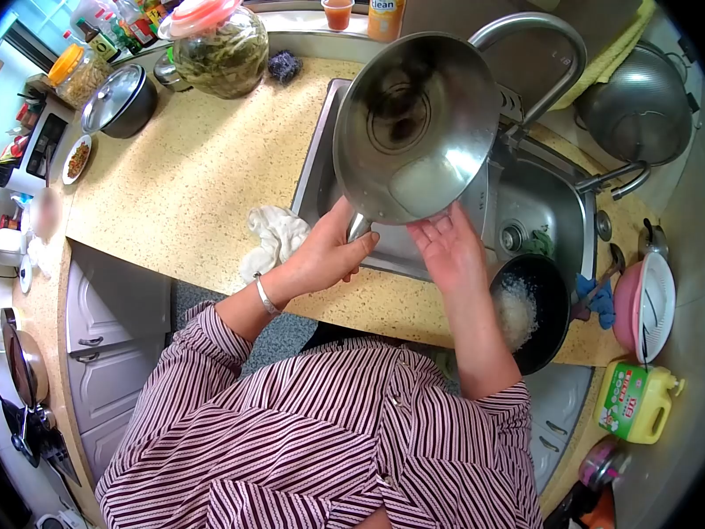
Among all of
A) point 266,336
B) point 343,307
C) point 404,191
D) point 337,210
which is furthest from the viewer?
point 266,336

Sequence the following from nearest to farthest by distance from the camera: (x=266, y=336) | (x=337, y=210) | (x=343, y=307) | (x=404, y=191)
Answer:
1. (x=337, y=210)
2. (x=404, y=191)
3. (x=343, y=307)
4. (x=266, y=336)

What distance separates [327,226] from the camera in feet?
0.997

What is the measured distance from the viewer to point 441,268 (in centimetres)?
35.9

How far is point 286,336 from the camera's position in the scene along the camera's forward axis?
1.229m

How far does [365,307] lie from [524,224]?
22.13 inches

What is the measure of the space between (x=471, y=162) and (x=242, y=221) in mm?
411

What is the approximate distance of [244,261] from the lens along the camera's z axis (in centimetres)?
46.4

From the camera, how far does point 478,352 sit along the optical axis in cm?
30.2

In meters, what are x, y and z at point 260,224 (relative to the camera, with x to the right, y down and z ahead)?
(-0.163, -0.072, 0.461)

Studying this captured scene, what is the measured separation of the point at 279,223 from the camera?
45.8 cm

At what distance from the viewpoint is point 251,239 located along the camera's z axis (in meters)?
0.481

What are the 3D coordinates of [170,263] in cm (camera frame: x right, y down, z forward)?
(-37.5, -0.2, 47.3)

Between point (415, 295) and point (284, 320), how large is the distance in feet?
2.912

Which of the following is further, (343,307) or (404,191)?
(343,307)

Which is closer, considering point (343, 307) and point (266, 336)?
point (343, 307)

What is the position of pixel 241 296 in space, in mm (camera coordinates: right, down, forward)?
(-136, 39, 314)

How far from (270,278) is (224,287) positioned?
0.215 m

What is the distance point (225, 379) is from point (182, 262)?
29.6 centimetres

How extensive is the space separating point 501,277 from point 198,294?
4.411ft

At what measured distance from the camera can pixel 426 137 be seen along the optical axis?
0.342 metres

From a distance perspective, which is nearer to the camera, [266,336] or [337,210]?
[337,210]

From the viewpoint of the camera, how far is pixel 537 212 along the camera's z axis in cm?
66.3
